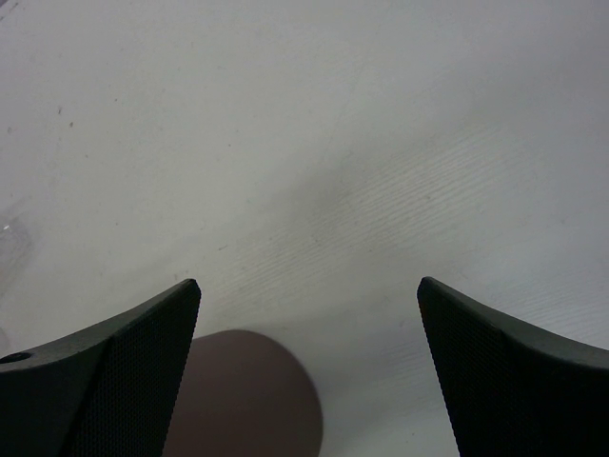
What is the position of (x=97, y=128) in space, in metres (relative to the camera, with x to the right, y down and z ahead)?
(-0.244, -0.121, 0.422)

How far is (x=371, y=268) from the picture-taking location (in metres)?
0.314

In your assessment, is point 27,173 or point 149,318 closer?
point 149,318

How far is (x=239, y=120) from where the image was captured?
360 mm

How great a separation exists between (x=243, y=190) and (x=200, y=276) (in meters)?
0.095

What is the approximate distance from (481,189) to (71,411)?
0.945 ft

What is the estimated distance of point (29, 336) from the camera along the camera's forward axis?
1.475 ft

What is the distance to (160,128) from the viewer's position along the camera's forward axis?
1.286 ft

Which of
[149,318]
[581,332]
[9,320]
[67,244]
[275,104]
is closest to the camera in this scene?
[149,318]

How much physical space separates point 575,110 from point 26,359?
1.100 ft

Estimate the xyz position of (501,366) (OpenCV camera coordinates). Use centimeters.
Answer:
(4.3, 3.0, 8.4)

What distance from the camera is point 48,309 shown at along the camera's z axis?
17.35 inches

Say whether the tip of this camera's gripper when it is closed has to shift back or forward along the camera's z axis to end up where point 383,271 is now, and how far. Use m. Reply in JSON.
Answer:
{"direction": "forward", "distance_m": 0.162}

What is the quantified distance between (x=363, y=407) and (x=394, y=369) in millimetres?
43

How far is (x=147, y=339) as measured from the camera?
0.104 metres

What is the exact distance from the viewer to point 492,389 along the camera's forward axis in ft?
0.290

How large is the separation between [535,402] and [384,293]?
0.788 feet

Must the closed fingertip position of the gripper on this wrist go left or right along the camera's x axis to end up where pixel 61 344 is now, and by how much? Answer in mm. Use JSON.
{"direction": "left", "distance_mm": 56}

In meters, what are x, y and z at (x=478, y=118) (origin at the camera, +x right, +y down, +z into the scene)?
(0.129, -0.090, 0.290)

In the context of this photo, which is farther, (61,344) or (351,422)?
(351,422)

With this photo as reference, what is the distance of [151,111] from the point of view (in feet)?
1.301

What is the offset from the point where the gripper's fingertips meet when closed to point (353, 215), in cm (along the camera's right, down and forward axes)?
(3.7, -3.4, 17.1)

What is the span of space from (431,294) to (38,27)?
0.574 meters

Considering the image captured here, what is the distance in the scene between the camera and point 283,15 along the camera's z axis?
0.348m

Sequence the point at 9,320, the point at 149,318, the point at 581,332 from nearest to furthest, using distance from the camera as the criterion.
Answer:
the point at 149,318
the point at 581,332
the point at 9,320

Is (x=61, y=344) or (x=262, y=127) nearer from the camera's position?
(x=61, y=344)

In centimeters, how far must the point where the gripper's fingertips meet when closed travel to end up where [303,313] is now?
19.2
